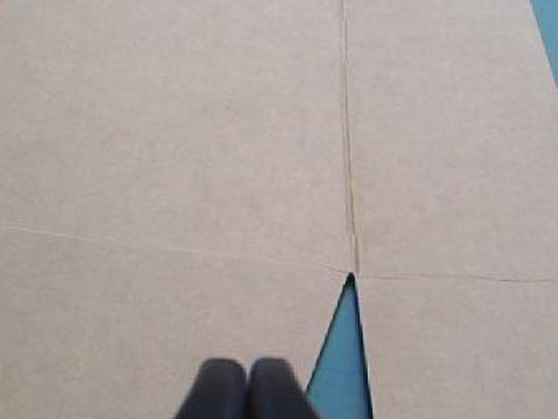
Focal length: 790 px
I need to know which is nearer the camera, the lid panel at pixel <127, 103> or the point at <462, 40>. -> The lid panel at pixel <127, 103>.
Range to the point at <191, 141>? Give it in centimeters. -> 32.9 centimeters.
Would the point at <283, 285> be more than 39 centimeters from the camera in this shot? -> No.
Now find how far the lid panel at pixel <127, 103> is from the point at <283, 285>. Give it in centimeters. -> 11.8 centimeters.
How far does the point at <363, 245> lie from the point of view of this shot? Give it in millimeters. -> 301 millimeters.
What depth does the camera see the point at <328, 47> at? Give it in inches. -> 15.1 inches.
